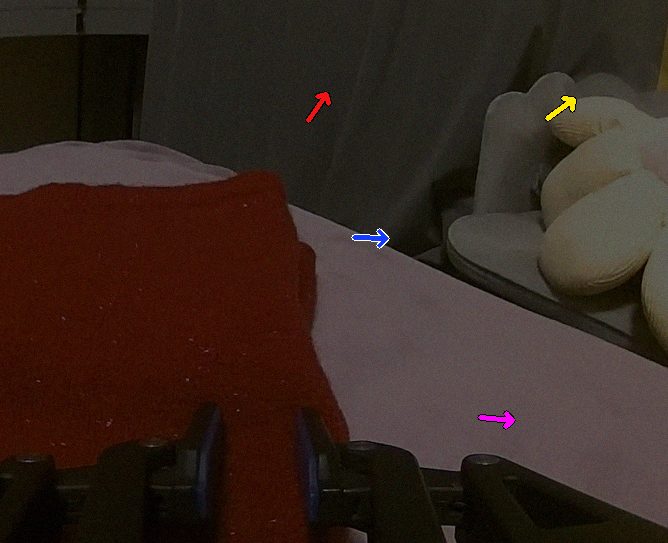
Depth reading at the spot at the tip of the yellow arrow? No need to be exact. 82 centimeters
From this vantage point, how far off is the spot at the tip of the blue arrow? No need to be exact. 111 centimeters
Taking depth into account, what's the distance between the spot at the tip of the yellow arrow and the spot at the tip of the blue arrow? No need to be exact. 47 centimeters
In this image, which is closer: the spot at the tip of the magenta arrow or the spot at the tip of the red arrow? the spot at the tip of the magenta arrow
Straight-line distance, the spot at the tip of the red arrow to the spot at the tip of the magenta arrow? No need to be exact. 101 centimeters
